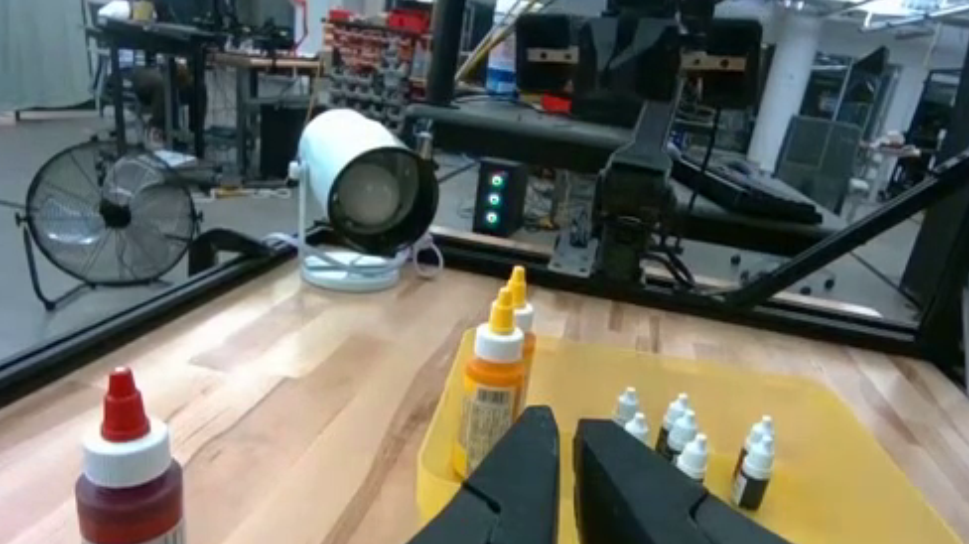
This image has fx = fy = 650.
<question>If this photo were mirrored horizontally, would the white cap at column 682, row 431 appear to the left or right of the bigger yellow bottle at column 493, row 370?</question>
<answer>Left.</answer>
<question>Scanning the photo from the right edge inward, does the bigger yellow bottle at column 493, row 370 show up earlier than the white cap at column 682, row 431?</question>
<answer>No.</answer>
